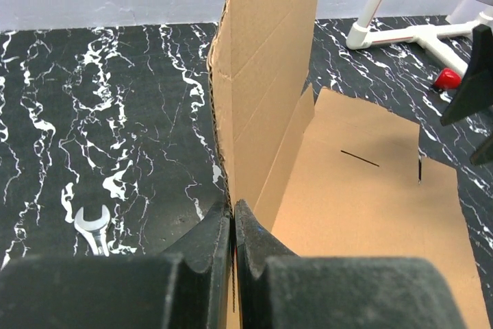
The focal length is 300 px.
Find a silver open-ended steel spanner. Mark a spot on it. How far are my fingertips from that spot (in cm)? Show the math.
Where the fingertips would meet: at (232, 202), depth ≈ 14.9 cm
Silver open-ended steel spanner: at (92, 229), depth ≈ 32.2 cm
Ahead = object depth − fingertip depth = 32.2 − 14.9 = 17.3 cm
Right of the fingertips ≈ -15.6 cm
Down from the fingertips ≈ 5.0 cm
Total distance = √(ahead² + right² + down²) = √(17.3² + (-15.6)² + 5.0²) = 23.8 cm
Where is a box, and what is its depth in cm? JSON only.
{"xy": [326, 169], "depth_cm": 41.0}
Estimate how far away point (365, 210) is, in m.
0.381
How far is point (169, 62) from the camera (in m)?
0.505
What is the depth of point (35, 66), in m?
0.454
